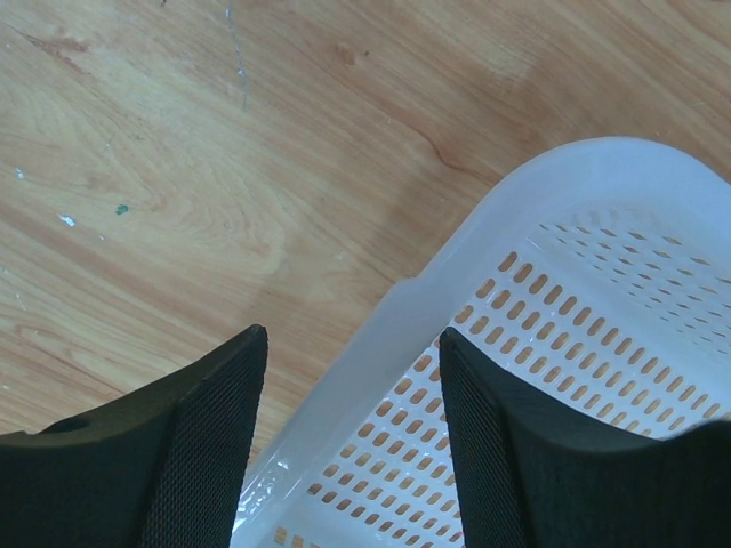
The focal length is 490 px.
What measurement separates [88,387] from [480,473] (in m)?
0.225

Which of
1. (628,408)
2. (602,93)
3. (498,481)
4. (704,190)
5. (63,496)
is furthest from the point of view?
(628,408)

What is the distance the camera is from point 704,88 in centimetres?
20.2

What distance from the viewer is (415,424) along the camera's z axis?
9.81 inches

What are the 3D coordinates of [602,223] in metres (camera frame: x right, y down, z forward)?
(0.071, -0.015, 0.145)

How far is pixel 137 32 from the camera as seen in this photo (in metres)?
0.191

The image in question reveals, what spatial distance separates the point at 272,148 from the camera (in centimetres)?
20.8

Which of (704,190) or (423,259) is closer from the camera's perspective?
(704,190)

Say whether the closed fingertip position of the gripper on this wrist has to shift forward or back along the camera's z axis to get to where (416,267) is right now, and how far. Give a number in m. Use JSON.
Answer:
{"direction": "forward", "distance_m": 0.079}

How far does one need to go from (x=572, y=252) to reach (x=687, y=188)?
0.099 m

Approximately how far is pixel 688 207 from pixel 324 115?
13.9cm

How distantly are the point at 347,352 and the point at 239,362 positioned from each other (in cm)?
2.6

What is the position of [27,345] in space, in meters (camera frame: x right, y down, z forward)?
(-0.164, 0.035, 0.238)

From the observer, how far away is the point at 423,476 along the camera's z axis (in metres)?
0.261

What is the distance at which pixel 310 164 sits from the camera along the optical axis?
210 mm

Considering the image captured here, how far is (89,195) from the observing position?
0.700 feet

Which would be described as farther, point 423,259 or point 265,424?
point 265,424

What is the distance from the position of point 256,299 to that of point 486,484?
0.541 feet

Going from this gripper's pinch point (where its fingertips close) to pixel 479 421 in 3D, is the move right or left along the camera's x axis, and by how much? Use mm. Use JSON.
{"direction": "right", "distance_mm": 25}

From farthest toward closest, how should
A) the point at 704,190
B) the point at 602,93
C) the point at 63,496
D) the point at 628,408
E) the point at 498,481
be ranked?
the point at 628,408 → the point at 602,93 → the point at 704,190 → the point at 498,481 → the point at 63,496

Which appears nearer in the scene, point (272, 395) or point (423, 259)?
point (423, 259)

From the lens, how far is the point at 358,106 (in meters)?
0.203

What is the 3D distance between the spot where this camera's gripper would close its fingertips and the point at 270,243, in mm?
89

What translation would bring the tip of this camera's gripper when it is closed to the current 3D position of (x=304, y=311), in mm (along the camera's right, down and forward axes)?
(-25, -1, 85)

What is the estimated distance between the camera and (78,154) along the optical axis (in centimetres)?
20.7

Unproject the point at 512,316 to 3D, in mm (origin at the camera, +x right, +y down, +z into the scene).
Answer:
(69, 20, 229)

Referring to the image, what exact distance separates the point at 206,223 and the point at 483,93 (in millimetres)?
132
